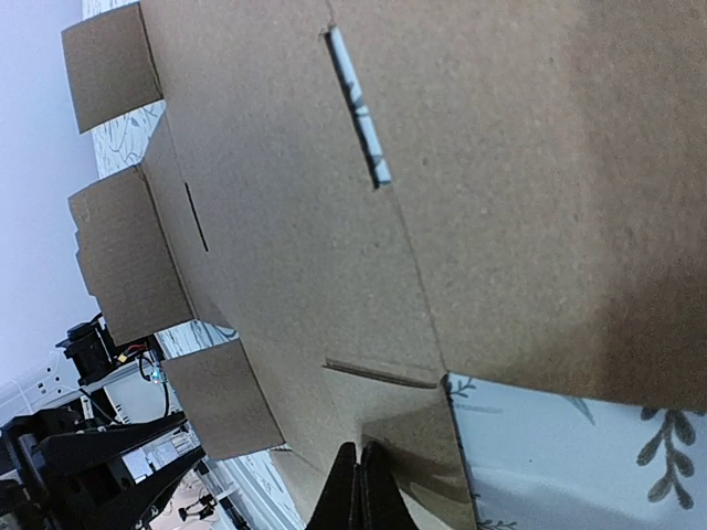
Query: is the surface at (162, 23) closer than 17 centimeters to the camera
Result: Yes.
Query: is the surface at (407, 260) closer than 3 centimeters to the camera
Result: No.
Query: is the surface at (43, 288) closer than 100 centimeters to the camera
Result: Yes.
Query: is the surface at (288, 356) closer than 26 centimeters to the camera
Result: Yes.
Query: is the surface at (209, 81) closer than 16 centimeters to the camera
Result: Yes.
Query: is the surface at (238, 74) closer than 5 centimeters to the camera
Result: No.
